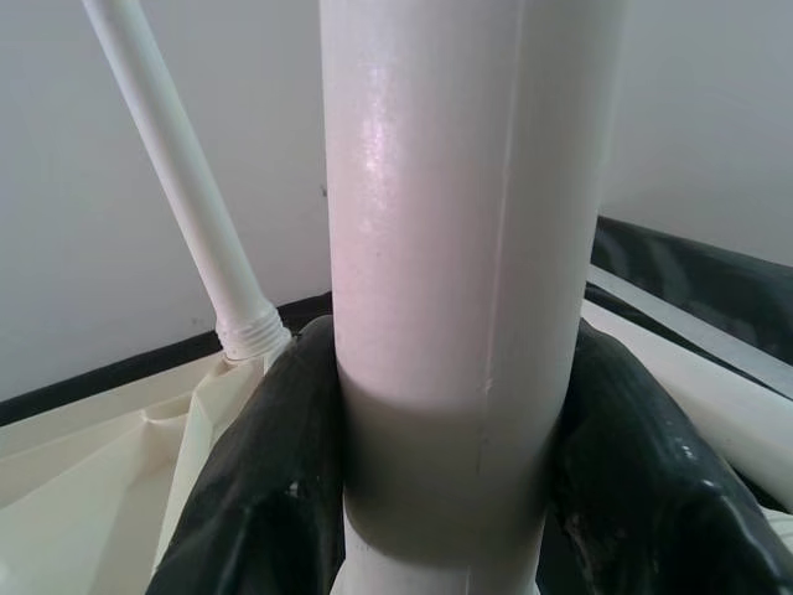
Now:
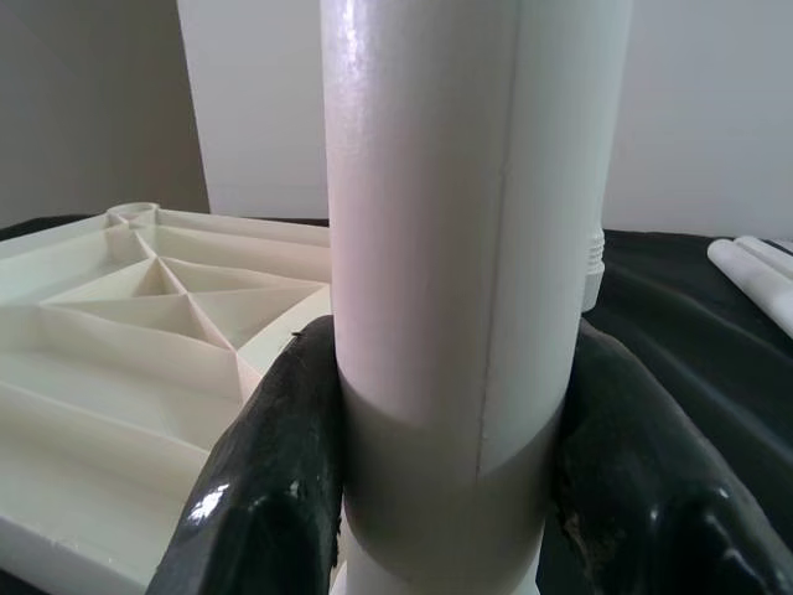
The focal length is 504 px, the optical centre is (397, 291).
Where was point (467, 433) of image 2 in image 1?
moved
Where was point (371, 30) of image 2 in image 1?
moved
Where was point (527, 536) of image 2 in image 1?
on the gripper
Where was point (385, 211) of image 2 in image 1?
moved
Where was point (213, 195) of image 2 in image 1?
out of view
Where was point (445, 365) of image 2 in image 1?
moved
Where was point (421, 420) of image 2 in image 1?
moved
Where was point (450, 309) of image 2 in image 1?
moved
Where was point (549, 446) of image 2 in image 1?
on the gripper
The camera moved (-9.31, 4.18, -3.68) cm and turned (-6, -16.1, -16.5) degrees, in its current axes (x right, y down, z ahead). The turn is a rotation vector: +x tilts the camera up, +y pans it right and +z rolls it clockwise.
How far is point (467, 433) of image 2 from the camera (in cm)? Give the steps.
Match in image 1: it moved, so can't triangulate
Depth: about 6.2 cm
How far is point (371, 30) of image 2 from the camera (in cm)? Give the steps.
Match in image 1: it moved, so can't triangulate
Depth: about 5.5 cm
